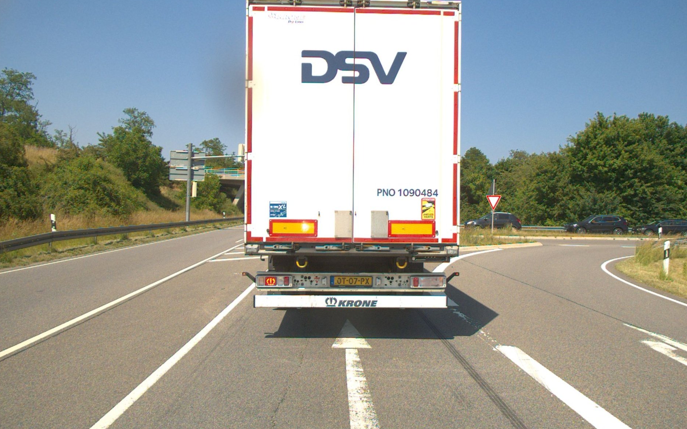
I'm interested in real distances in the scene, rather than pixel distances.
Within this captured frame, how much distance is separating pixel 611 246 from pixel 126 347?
29394 millimetres

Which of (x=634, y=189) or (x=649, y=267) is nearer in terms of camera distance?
(x=649, y=267)

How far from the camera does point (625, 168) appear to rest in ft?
168

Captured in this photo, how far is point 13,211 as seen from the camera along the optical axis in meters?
26.3

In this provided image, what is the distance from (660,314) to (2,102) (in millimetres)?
82031

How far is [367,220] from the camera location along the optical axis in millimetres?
7393

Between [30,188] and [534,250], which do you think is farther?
[30,188]

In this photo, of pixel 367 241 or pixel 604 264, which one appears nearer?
pixel 367 241

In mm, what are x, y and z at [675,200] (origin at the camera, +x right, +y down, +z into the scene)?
(28635, -1201, 50499)

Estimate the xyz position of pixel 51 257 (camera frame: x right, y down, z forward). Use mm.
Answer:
(-8819, 1253, 18019)

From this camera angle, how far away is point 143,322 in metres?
8.34

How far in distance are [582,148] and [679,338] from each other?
48.9m

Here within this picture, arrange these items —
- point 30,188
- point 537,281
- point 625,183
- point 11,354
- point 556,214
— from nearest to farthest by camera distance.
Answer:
point 11,354 < point 537,281 < point 30,188 < point 625,183 < point 556,214

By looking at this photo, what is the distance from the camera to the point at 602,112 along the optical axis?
53.5 metres

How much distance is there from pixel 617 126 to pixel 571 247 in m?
26.9

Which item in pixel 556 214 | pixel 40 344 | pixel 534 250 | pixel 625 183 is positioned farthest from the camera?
pixel 556 214

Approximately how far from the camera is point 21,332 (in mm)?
7507

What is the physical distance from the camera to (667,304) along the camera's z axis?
35.8 ft

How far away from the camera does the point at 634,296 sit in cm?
1194

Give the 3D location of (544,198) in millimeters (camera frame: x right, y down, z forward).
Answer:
(18792, -1415, 55024)

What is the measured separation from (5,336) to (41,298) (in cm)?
323

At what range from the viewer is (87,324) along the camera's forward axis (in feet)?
26.5

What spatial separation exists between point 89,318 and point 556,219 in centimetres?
5447
